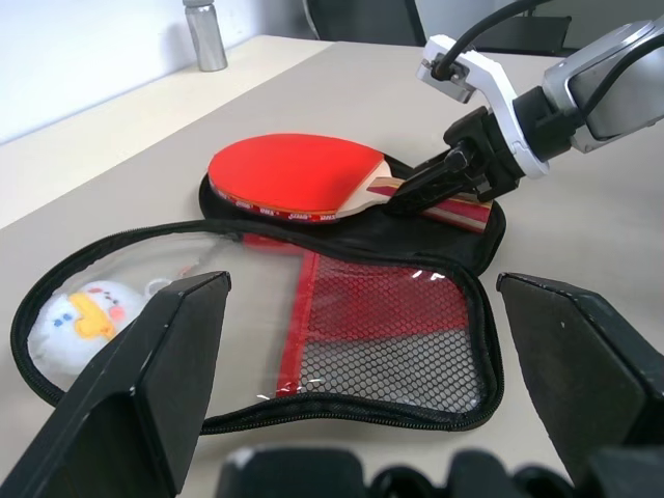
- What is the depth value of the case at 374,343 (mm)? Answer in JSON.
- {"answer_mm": 240}
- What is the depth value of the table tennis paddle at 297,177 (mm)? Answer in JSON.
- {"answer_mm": 368}
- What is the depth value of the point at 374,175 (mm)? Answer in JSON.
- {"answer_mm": 365}
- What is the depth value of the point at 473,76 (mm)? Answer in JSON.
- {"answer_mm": 261}
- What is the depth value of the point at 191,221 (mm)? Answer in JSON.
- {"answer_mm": 338}
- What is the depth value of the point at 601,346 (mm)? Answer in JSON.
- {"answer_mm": 66}
